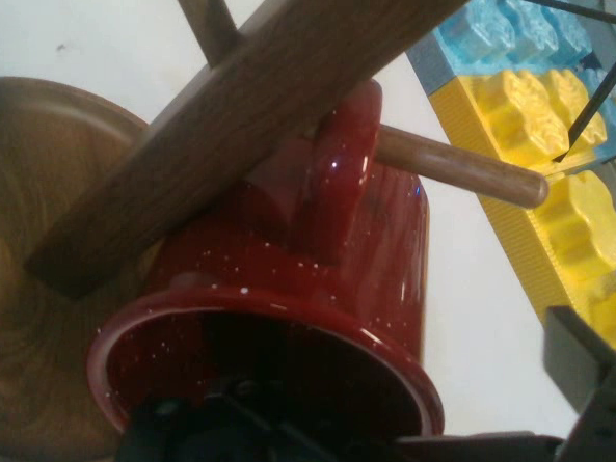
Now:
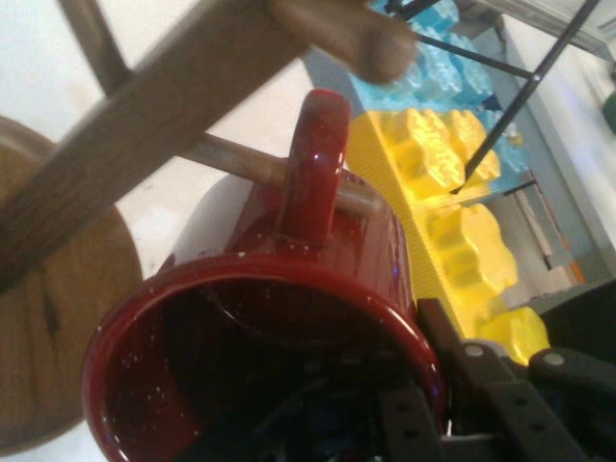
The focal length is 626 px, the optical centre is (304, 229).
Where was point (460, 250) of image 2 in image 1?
[569, 223]
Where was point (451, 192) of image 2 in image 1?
[554, 160]
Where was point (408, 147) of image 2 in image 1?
[506, 113]
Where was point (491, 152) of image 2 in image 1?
[597, 114]
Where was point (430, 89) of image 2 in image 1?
[524, 49]
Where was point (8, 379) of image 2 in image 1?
hidden
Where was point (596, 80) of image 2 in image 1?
out of view
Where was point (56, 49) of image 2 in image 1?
[137, 20]
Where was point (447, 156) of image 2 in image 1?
[549, 120]
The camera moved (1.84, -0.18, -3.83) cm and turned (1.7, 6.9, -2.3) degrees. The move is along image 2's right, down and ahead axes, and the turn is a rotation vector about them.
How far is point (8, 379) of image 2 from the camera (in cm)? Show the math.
Same point in image 1: hidden, so can't triangulate
Depth: about 26.2 cm
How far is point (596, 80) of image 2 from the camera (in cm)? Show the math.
Same point in image 1: out of view, so can't triangulate
Depth: about 178.9 cm
